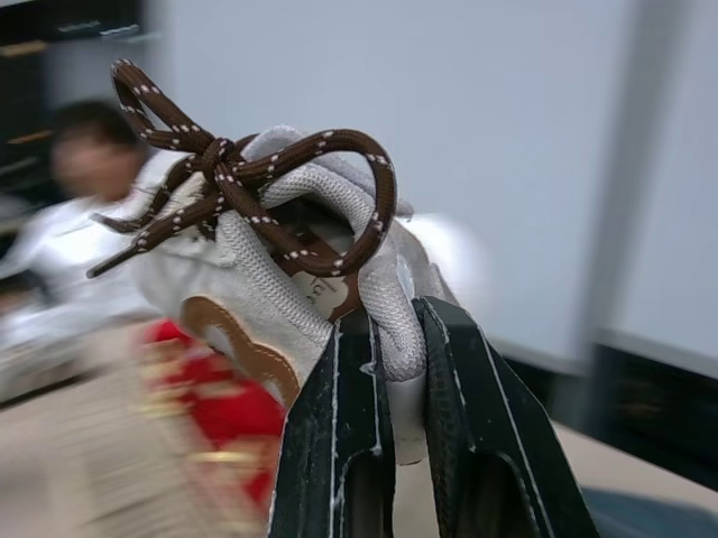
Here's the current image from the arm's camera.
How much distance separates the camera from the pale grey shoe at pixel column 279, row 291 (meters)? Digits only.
0.099

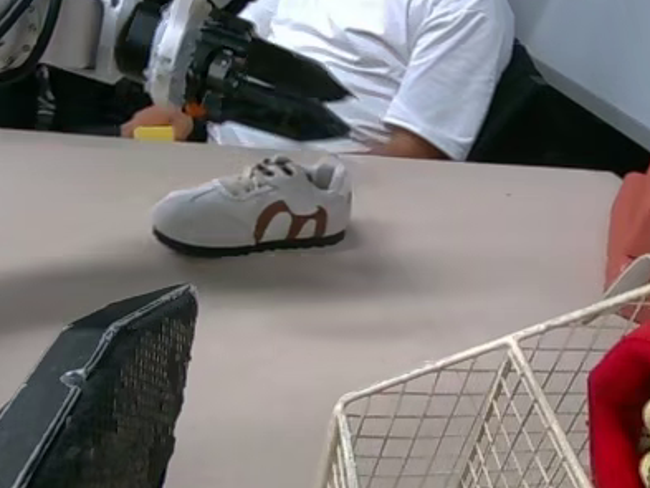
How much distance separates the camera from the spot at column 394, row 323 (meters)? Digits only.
0.462

